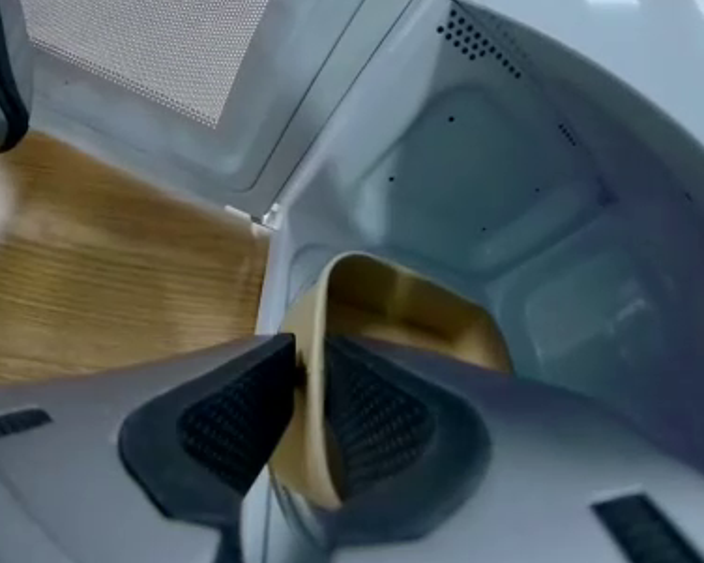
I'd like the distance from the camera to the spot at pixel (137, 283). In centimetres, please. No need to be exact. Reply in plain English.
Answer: Looks like 16cm.
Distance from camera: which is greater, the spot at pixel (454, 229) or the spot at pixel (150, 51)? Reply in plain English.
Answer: The spot at pixel (454, 229) is deeper.
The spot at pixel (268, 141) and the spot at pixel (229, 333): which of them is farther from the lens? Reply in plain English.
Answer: The spot at pixel (229, 333) is the farther one.
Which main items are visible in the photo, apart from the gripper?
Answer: A microwave with an open door, a tan container and a wooden surface
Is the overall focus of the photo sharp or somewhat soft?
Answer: Somewhat soft
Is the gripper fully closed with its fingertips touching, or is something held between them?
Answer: The gripper is not fully closed, as the wall of a tan container is held between its fingertips.
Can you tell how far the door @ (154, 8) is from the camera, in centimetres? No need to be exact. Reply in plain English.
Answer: Estimated at 8cm.
